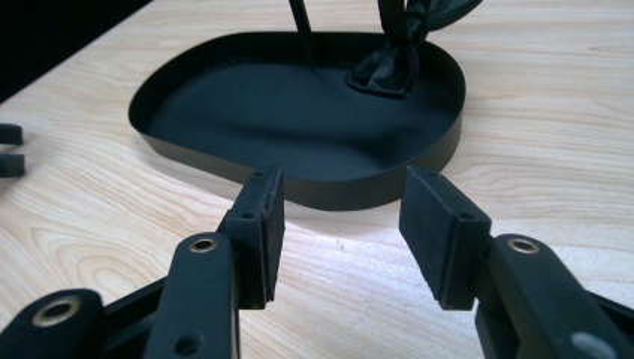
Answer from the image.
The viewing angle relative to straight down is 43°.
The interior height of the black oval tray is 27 millimetres.
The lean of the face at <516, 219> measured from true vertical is 90°.
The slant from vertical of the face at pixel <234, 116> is 89°.
